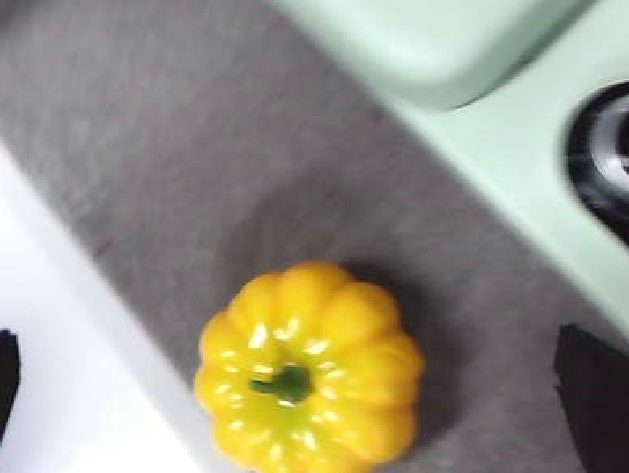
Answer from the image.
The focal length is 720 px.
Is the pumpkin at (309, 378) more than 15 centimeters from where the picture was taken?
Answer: Yep.
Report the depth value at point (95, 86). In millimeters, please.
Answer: 352 millimeters.
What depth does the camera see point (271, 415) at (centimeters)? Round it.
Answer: 26 centimeters.
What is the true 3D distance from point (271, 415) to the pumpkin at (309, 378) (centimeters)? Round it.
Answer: 2 centimeters.
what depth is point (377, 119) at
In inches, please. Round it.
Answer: 12 inches.
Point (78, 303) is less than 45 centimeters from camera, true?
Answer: Yep.
